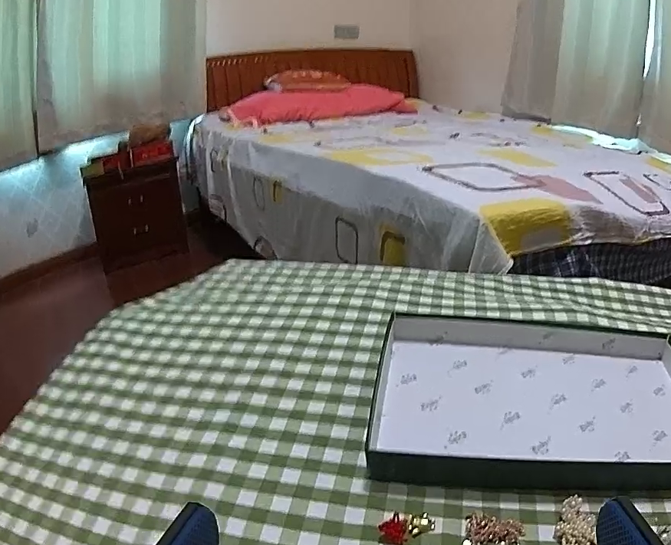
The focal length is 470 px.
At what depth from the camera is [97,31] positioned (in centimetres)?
196.0

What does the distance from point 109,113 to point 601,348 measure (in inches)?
95.64

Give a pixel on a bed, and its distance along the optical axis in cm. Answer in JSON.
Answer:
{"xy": [440, 185], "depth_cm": 88.2}

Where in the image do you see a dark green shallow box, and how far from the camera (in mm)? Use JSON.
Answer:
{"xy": [547, 475], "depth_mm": 303}

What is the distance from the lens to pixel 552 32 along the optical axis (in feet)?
6.194

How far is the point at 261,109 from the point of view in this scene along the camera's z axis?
2.185 metres

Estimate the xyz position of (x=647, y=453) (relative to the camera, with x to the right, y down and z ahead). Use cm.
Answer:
(27.7, 15.1, 32.8)

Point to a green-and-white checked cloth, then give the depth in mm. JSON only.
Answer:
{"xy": [218, 415], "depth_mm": 425}

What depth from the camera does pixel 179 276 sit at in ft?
6.588

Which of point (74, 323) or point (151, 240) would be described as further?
point (151, 240)

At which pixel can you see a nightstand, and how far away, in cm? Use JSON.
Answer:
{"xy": [137, 211], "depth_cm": 211.1}

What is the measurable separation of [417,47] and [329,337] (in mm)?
2910

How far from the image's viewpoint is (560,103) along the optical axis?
6.375 ft

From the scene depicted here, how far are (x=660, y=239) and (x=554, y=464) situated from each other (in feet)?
3.379

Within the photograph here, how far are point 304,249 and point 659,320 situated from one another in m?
0.947

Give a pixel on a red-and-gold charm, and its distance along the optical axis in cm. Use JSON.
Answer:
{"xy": [405, 526], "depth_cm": 29.1}

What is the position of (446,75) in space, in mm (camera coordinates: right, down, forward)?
(641, -1274, 2741)

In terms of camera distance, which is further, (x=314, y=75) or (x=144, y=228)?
(x=314, y=75)

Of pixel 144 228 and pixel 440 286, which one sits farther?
pixel 144 228

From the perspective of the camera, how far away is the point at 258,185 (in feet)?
5.120

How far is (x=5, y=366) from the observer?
1.460 meters

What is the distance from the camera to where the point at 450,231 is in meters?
0.795
